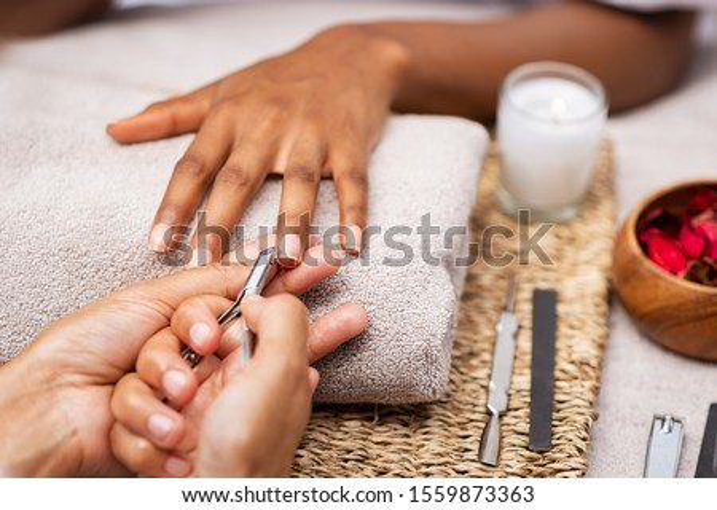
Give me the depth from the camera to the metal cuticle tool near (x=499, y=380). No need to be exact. 87 centimetres
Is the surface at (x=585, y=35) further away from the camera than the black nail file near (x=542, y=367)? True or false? True
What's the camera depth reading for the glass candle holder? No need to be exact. 95 centimetres
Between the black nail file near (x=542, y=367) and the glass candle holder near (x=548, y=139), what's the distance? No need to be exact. 16 centimetres
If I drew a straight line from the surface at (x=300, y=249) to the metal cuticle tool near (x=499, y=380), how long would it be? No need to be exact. 14 centimetres
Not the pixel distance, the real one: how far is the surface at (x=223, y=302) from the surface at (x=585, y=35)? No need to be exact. 40 centimetres
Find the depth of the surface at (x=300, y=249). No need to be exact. 83 centimetres
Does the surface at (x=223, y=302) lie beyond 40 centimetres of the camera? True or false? True
